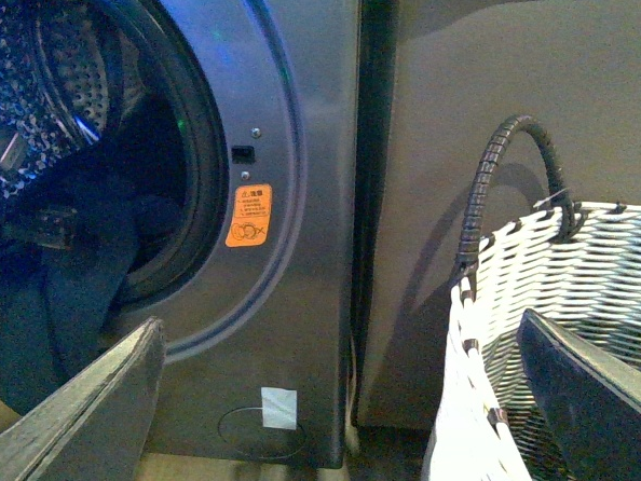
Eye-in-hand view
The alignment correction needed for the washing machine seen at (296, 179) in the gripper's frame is 0.9 cm left and 7.2 cm down.
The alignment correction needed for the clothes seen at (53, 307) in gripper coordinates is 26.1 cm left and 22.5 cm down.
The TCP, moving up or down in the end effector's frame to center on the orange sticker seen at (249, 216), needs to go 10.8 cm down.
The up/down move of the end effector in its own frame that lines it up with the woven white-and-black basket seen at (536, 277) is 14.6 cm down.
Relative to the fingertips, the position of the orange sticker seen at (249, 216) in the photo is higher.
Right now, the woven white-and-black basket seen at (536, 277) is 32.3 cm from the gripper tips.
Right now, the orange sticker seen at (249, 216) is 27.8 cm from the gripper tips.
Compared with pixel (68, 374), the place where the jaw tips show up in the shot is higher.
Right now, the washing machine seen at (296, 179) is 25.8 cm from the gripper tips.
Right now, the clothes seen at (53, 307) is 43.4 cm from the gripper tips.
